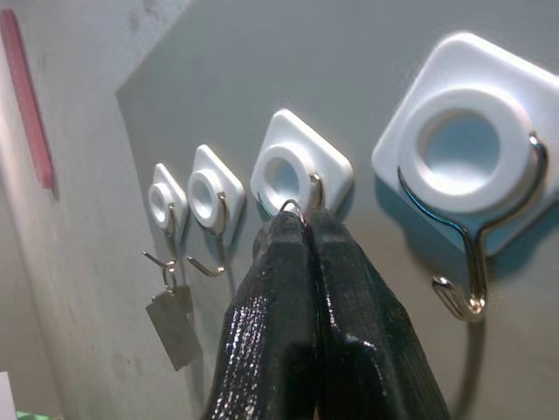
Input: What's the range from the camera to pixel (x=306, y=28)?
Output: 11 cm
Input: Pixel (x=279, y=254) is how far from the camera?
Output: 7 cm
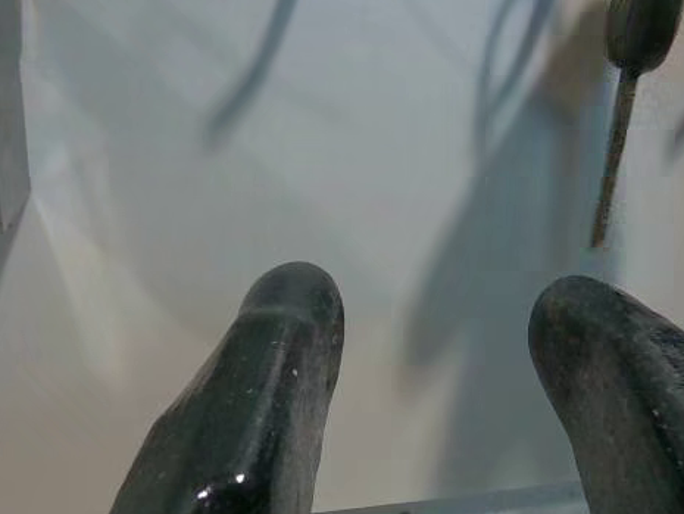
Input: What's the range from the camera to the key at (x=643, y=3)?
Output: 11 cm
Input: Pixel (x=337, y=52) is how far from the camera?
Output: 13 cm
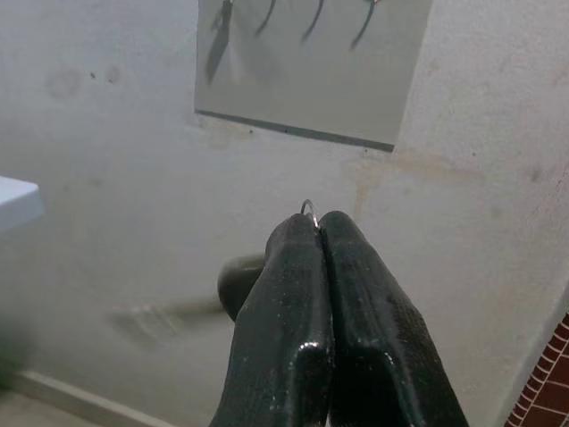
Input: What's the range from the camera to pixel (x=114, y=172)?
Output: 61 cm
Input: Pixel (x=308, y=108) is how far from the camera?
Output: 47 cm
